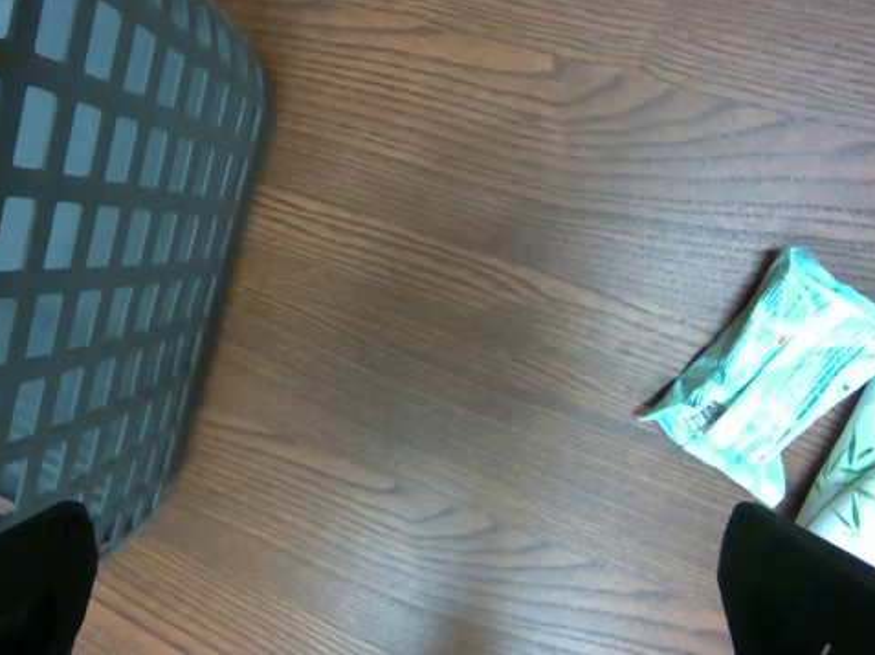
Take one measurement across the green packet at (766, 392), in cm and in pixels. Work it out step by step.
Physical size: about 11.5 cm
Opposite edges: (707, 463), (852, 291)
Size in pixels = sqrt((852 - 707)^2 + (463 - 291)^2) = 225 px
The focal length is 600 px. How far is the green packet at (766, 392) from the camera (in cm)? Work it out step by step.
Distance from the camera = focal length * physical size / size in pixels = 600 * 11.5 / 225 = 30.7 cm
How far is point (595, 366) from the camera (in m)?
0.362
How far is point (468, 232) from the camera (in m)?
0.372
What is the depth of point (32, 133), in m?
0.191
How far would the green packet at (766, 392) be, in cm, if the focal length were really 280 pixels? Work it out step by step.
Distance from the camera = focal length * physical size / size in pixels = 280 * 11.5 / 225 = 14.3 cm
